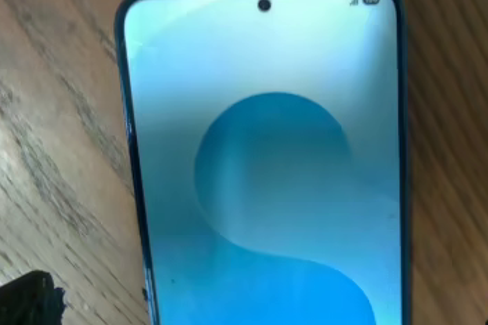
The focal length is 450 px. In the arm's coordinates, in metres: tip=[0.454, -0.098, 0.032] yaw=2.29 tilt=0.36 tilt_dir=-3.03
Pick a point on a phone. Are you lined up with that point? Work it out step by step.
Phone: at (261, 65)
Where the gripper would land: (251, 243)
Error right in the image ~ 0.002 m
Error up in the image ~ 0.048 m
Image right, in the arm's axes = (cos(yaw), sin(yaw)) = (cos(2.29), sin(2.29)) = (-0.659, 0.752)
Image up, in the arm's axes = (-sin(yaw), cos(yaw)) = (-0.752, -0.659)
Move = error right * image right + error up * image up = 0.002 * (-0.659, 0.752) + 0.048 * (-0.752, -0.659) = (-0.037, -0.030) m
New position = tip + move = (0.454, -0.098) + (-0.037, -0.030) = (0.417, -0.128) m
Distance to move = sqrt((-0.037)**2 + (-0.030)**2) = 0.048 m
Lined up (within 0.02 m)? 0.048 >= 0.02, so no
